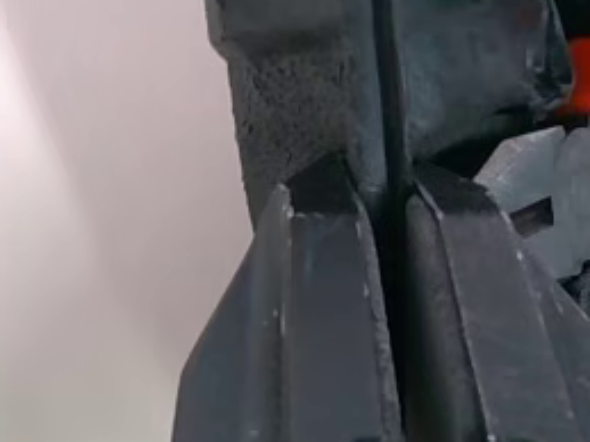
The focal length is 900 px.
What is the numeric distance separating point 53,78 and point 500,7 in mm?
76

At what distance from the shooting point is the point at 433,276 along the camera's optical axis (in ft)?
0.24

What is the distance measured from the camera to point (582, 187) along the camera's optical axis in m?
0.12

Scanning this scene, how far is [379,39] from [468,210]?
0.070 ft

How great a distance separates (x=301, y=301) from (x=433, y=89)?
0.155ft

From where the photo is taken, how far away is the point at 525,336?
0.07 metres

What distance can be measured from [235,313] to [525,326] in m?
0.02

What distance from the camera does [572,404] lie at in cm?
6.5

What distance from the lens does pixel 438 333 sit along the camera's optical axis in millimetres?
69

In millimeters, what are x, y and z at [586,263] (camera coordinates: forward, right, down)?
(131, 42, 6)

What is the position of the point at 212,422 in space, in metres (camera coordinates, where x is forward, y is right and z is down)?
(0.065, -0.006, 0.014)

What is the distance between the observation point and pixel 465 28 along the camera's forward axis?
0.11m

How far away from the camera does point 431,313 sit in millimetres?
72

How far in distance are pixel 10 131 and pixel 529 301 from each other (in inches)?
3.82

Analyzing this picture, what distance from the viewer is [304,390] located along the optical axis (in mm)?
63

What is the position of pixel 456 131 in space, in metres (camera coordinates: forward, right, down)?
(0.111, 0.020, -0.011)

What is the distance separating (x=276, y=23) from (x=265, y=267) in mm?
30

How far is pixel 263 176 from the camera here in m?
0.10
